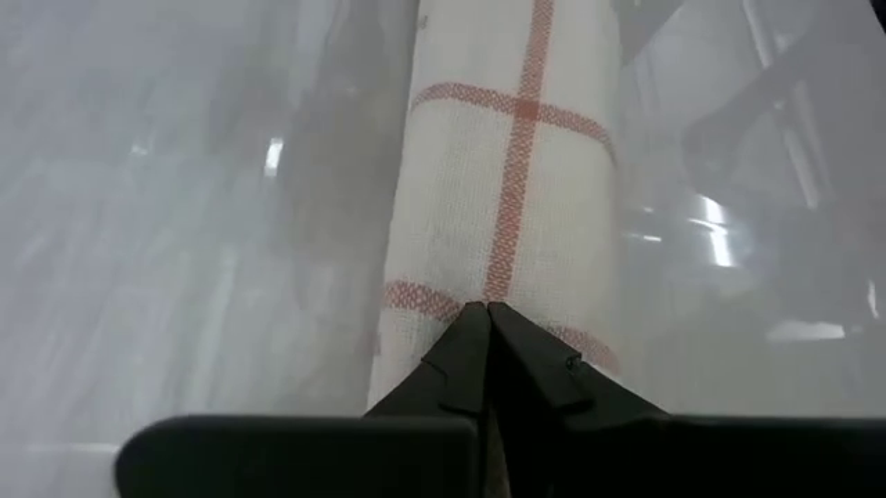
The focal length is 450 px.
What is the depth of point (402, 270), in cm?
11.5
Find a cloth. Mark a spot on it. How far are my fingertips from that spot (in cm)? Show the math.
Where the fingertips would meet: pixel (488, 332), depth: about 11.0 cm
Cloth: pixel (503, 230), depth: about 12.2 cm
Ahead = object depth - fingertip depth = 12.2 - 11.0 = 1.2 cm
Right of the fingertips: about 0.5 cm
Down from the fingertips: about -2.6 cm
Total distance = sqrt(ahead^2 + right^2 + down^2) = sqrt(1.2^2 + 0.5^2 + (-2.6)^2) = 2.9 cm
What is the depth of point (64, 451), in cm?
10.9
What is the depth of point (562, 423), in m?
0.059
